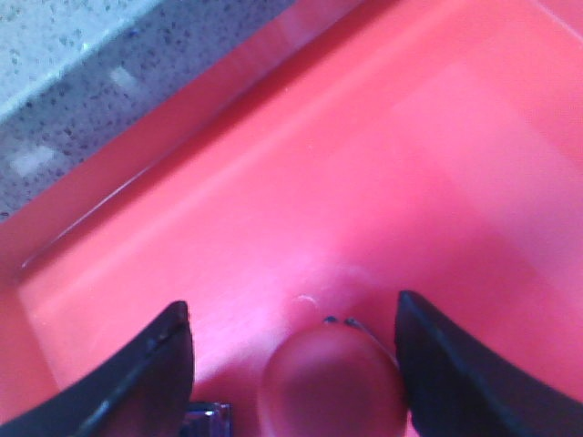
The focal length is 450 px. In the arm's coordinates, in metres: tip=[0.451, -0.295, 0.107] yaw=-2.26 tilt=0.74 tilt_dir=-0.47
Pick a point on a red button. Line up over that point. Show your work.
Red button: at (333, 383)
Spot straight below the gripper: (300, 331)
Gap right in the image ≈ 0.009 m
Gap up in the image ≈ -0.014 m
Image right, in the arm's axes = (cos(yaw), sin(yaw)) = (cos(-2.26), sin(-2.26)) = (-0.636, -0.772)
Image up, in the arm's axes = (-sin(yaw), cos(yaw)) = (0.772, -0.636)
Move = gap right * image right + gap up * image up = 0.009 * (-0.636, -0.772) + (-0.014) * (0.772, -0.636) = (-0.017, 0.002) m
New position = tip + move = (0.451, -0.295) + (-0.017, 0.002) = (0.434, -0.293) m
Distance to move = sqrt((-0.017)^2 + 0.002^2) = 0.017 m
Lined up before the move (within 0.02 m)? 0.017 < 0.02, so yes
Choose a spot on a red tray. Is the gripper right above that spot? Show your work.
Red tray: at (382, 181)
Spot straight below the gripper: (300, 331)
Gap right in the image ≈ 0.024 m
Gap up in the image ≈ 0.069 m
Image right, in the arm's axes = (cos(yaw), sin(yaw)) = (cos(-2.26), sin(-2.26)) = (-0.636, -0.772)
Image up, in the arm's axes = (-sin(yaw), cos(yaw)) = (0.772, -0.636)
Move = gap right * image right + gap up * image up = 0.024 * (-0.636, -0.772) + 0.069 * (0.772, -0.636) = (0.038, -0.062) m
New position = tip + move = (0.451, -0.295) + (0.038, -0.062) = (0.489, -0.357) m
Distance to move = sqrt(0.038^2 + (-0.062)^2) = 0.073 m
Lined up (within 0.02 m)? 0.073 >= 0.02, so no
